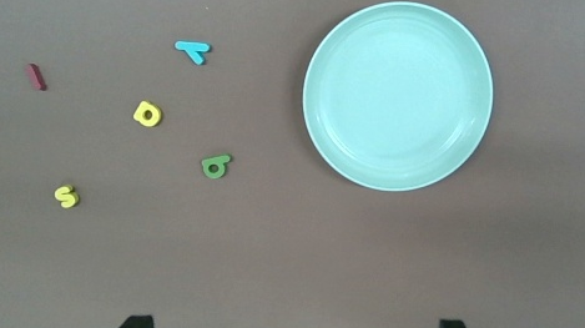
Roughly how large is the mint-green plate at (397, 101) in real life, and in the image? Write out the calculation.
Physical span ≈ 19.7 cm
Edges: (303, 96), (492, 96)
Span in pixels = 492 − 303 = 189 px
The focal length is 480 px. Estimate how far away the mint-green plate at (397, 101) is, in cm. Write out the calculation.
Depth = focal length × physical span ÷ span in pixels = 480 × 19.7 ÷ 189 = 50.0 cm
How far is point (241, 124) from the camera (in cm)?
53.7
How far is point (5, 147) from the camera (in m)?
0.542
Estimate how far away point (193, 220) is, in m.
0.565
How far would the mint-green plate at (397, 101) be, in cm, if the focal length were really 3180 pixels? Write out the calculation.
Depth = focal length × physical span ÷ span in pixels = 3180 × 19.7 ÷ 189 = 331.5 cm
